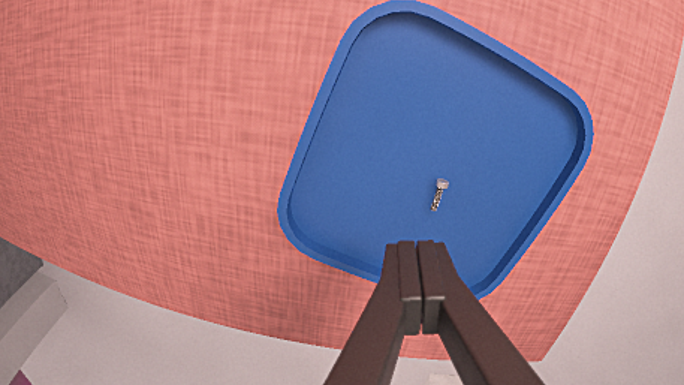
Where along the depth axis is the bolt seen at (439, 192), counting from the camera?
24.3 centimeters.
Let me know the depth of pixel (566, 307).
29.2 centimeters.
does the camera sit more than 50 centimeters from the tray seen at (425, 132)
No.
